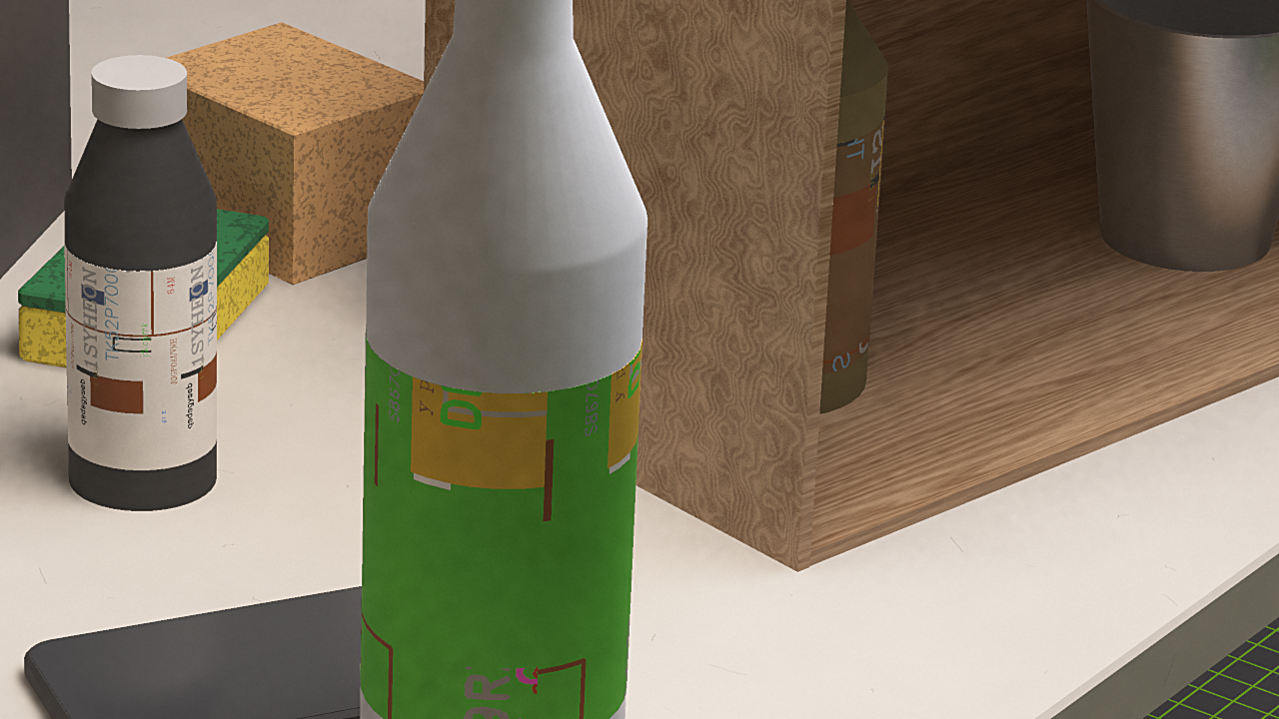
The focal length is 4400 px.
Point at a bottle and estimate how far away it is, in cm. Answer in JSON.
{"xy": [141, 297], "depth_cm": 139.7}
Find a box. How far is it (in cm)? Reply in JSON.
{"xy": [297, 139], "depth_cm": 157.1}
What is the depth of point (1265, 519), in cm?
145.7
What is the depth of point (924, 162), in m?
1.684
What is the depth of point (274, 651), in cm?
133.3
